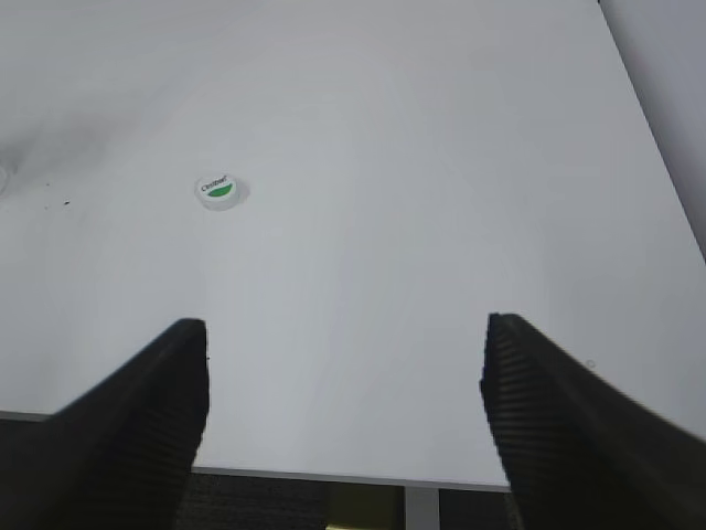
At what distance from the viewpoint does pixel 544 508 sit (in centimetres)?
9.2

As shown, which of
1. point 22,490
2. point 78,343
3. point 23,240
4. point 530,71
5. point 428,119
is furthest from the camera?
point 530,71

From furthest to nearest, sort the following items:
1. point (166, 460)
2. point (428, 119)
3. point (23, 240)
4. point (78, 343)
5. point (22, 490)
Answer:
point (428, 119)
point (23, 240)
point (78, 343)
point (166, 460)
point (22, 490)

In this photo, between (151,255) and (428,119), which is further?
(428,119)

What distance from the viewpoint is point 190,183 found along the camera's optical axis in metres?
0.45

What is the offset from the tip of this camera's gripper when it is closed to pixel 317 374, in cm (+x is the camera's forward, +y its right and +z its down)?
(23.8, -2.4, 6.1)

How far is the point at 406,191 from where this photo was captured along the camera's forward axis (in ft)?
1.51

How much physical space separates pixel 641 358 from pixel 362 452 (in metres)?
0.21

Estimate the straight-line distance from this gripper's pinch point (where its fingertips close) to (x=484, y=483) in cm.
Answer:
25.3

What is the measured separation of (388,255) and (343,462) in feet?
0.51

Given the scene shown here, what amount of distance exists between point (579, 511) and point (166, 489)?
68 millimetres

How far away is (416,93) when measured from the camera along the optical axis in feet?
1.75

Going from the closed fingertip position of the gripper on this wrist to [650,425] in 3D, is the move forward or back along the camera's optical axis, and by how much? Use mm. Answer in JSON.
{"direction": "back", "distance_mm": 44}

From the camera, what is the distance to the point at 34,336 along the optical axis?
359 mm

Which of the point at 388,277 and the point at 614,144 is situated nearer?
the point at 388,277

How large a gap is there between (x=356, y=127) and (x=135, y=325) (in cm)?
25.7

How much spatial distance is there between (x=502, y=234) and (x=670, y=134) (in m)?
0.23

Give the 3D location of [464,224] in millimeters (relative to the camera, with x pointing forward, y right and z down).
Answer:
(444, 90, -16)

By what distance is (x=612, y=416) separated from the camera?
79 millimetres

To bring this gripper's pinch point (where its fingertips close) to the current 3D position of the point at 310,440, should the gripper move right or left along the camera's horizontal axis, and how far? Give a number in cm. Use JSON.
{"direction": "left", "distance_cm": 2.7}

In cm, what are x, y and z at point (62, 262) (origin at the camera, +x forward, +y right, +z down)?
(39.3, -21.1, 1.3)

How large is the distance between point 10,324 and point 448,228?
321 millimetres

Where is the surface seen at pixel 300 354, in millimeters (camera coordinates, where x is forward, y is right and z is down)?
(366, -37, 75)

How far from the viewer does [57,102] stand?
1.598ft

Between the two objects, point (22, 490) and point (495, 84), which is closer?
point (22, 490)

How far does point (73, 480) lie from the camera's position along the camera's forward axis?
2.54 inches

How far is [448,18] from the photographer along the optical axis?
2.018 feet
